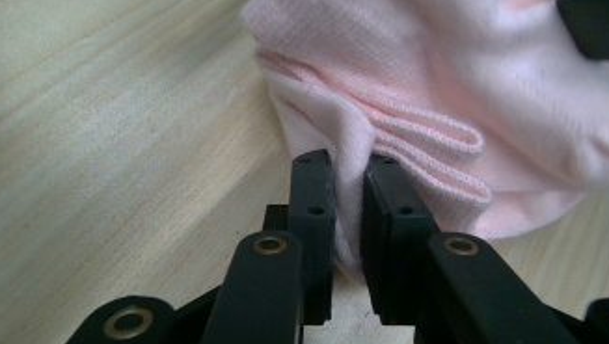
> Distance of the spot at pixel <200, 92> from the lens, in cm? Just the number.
11.6
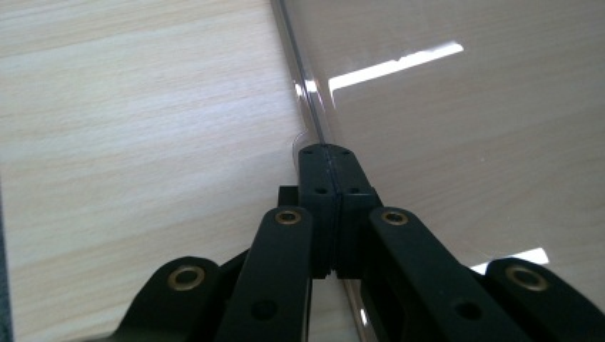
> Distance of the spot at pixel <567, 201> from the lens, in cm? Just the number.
12.8
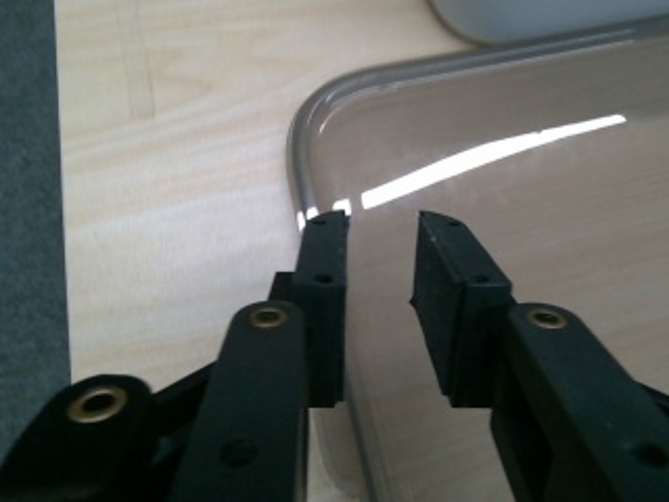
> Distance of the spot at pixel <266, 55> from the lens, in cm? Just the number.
19.1
